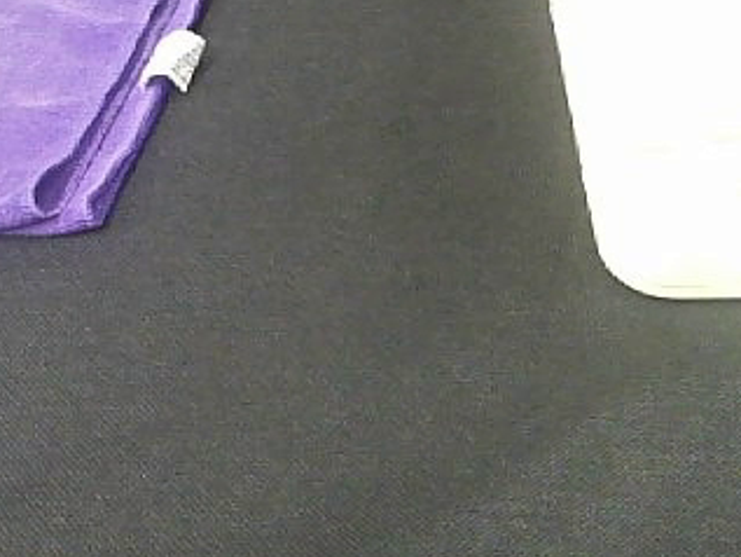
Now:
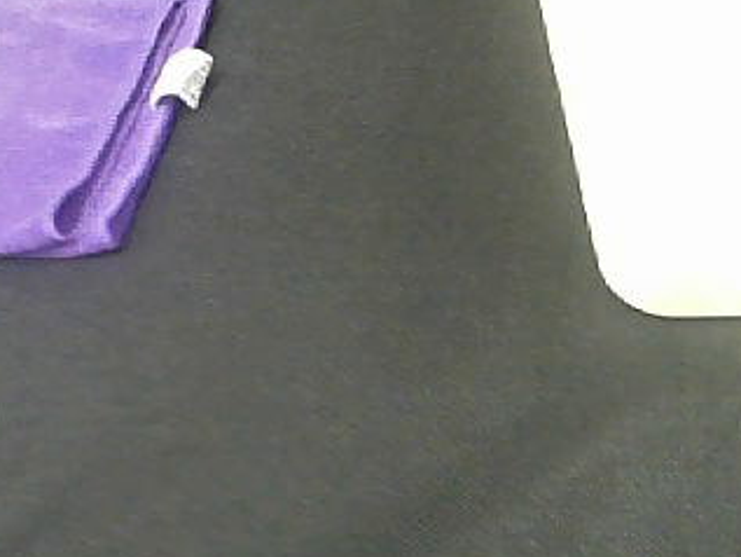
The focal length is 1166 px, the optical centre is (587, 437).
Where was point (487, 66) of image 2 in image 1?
[486, 53]
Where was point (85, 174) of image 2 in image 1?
[69, 152]
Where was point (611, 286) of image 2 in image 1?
[610, 269]
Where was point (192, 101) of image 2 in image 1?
[183, 83]
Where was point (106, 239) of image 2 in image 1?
[88, 218]
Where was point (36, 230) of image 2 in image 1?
[16, 207]
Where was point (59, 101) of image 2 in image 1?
[46, 82]
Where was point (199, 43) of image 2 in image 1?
[192, 26]
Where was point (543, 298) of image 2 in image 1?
[539, 279]
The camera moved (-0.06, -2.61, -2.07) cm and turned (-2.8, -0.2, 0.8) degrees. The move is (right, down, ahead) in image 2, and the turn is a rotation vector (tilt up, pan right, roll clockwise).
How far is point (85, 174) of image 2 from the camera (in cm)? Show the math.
Same point in image 1: (69, 152)
Lens distortion: small
Without the rotation = (69, 152) rotated by (2.8, 0.2, -0.8) degrees = (63, 99)
Shift in y = 99 − 174 = -75 px
Pixels from centre = 99 − 437 = -338 px
Depth = (focal length × move down − pixels from centre × move ahead) / shift = (1166 × (-2.61) − (-338) × (-2.07)) / (-75) = (-3043.26 − 699.66) / (-75) = -3742.92 / (-75) = 49.9 cm
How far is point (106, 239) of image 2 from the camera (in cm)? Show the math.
Same point in image 1: (88, 218)
Lens distortion: small
Without the rotation = (88, 218) rotated by (2.8, 0.2, -0.8) degrees = (84, 166)
Shift in y = 166 − 239 = -73 px
Pixels from centre = 166 − 437 = -271 px
Depth = (focal length × move down − pixels from centre × move ahead) / shift = (1166 × (-2.61) − (-271) × (-2.07)) / (-73) = (-3043.26 − 560.97) / (-73) = -3604.23 / (-73) = 49.4 cm
